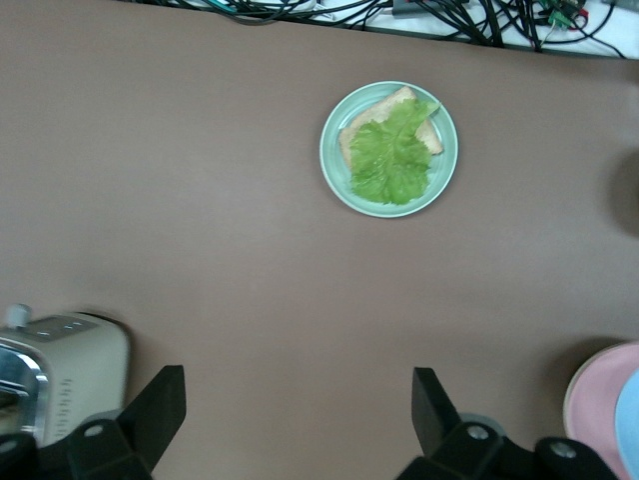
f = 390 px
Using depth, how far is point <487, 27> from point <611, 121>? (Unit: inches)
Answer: about 8.8 inches
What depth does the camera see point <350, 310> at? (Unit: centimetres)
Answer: about 59.2 centimetres
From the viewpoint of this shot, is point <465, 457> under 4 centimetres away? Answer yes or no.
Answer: no
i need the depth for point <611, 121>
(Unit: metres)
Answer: about 0.552 metres
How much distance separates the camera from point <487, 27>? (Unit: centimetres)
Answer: about 56.9 centimetres
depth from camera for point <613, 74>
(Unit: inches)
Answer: about 21.7 inches
